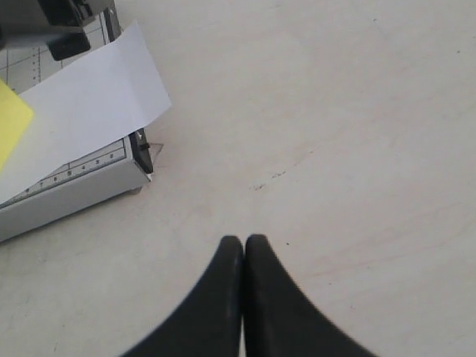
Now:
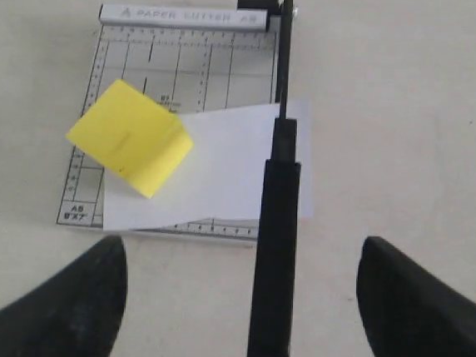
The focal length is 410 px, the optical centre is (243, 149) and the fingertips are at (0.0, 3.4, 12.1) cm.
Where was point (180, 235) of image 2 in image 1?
[34, 196]
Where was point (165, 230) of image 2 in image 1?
[15, 199]
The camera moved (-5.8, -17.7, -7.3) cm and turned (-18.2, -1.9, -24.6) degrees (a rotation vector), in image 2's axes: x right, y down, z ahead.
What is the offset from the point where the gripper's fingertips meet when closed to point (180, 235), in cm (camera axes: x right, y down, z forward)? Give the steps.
In image 1: (34, 196)
Lens distortion: small
Without the rotation = (34, 196) rotated by (18.2, 1.9, 24.6) degrees = (69, -24)
Shift in y = -24 - 235 = -259 px
Pixels from centre = -24 - 149 = -173 px
Depth = (focal length * move down - pixels from centre * move ahead) / shift = (410 * (-17.7) - (-173) * (-7.3)) / (-259) = (-7257 - 1262.9) / (-259) = -8519.9 / (-259) = 32.9 cm
Right of the camera = (x - centre x) * depth / focal length = (180 - 243) * 32.9 / 410 = -5.1 cm
Down from the camera = (y - centre y) * depth / focal length = (235 - 149) * 32.9 / 410 = 6.9 cm
From the fingertips = (right, down, depth) - fingertips = (-5.1, 6.9, 32.9) - (0.0, 3.4, 12.1) = (-5.1, 3.5, 20.8) cm
Between the fingers? no
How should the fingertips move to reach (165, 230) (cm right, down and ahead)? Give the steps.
In image 1: (15, 199)
Lens distortion: small
Without the rotation = (15, 199) rotated by (18.2, 1.9, 24.6) degrees = (50, -29)
Shift in y = -29 - 230 = -259 px
Pixels from centre = -29 - 149 = -178 px
Depth = (focal length * move down - pixels from centre * move ahead) / shift = (410 * (-17.7) - (-178) * (-7.3)) / (-259) = (-7257 - 1299.4) / (-259) = -8556.4 / (-259) = 33.0 cm
Right of the camera = (x - centre x) * depth / focal length = (165 - 243) * 33.0 / 410 = -6.3 cm
Down from the camera = (y - centre y) * depth / focal length = (230 - 149) * 33.0 / 410 = 6.5 cm
From the fingertips = (right, down, depth) - fingertips = (-6.3, 6.5, 33.0) - (0.0, 3.4, 12.1) = (-6.3, 3.1, 20.9) cm
Between the fingers? no
